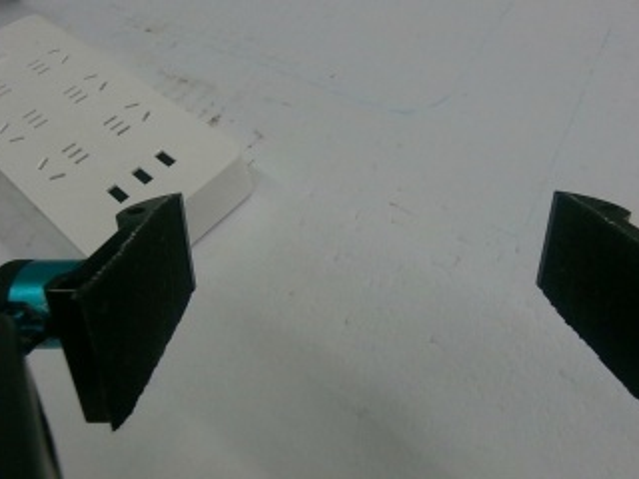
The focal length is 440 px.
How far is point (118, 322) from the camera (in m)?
0.074
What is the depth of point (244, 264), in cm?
21.3
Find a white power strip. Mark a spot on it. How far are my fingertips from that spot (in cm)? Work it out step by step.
Where the fingertips would meet: at (365, 264), depth ≈ 11.2 cm
White power strip: at (94, 144), depth ≈ 22.2 cm
Ahead = object depth - fingertip depth = 22.2 - 11.2 = 11.0 cm
Right of the fingertips ≈ -13.0 cm
Down from the fingertips ≈ -5.5 cm
Straight-line distance = sqrt(ahead^2 + right^2 + down^2) = sqrt(11.0^2 + (-13.0)^2 + (-5.5)^2) = 17.9 cm
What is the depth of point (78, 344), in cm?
6.8
